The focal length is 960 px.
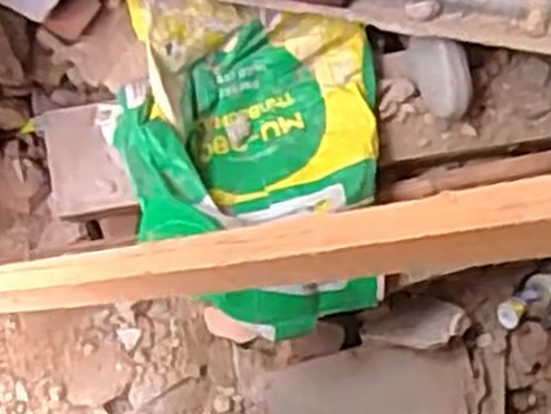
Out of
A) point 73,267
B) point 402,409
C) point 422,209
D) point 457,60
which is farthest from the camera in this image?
point 402,409

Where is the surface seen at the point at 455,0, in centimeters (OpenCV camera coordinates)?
(21.8, -24.9, 117.3)

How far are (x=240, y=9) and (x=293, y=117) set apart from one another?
0.152m

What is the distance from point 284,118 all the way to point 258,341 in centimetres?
33.3

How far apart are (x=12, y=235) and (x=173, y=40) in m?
0.400

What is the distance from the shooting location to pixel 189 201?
1155mm

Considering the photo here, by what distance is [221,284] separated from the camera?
84.7cm

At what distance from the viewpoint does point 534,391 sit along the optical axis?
1.434m

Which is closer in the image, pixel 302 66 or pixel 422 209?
pixel 422 209

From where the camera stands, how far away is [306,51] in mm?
1243

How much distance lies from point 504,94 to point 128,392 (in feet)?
2.216

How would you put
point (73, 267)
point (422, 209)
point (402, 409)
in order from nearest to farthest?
point (422, 209) < point (73, 267) < point (402, 409)

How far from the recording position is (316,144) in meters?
1.206

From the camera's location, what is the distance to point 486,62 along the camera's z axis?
122.7 centimetres

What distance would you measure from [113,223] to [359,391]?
1.370 ft

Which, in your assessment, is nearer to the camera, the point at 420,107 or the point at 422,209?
the point at 422,209

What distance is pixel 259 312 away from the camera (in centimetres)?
116.4

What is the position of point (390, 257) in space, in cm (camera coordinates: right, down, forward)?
(8.9, 3.9, 74.0)

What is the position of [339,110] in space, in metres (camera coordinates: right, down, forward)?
(0.080, -0.121, 1.222)

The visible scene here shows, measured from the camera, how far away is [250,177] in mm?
1203

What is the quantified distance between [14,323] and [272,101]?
52.3 cm

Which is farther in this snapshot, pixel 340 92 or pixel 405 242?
pixel 340 92

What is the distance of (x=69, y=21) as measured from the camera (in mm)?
1215
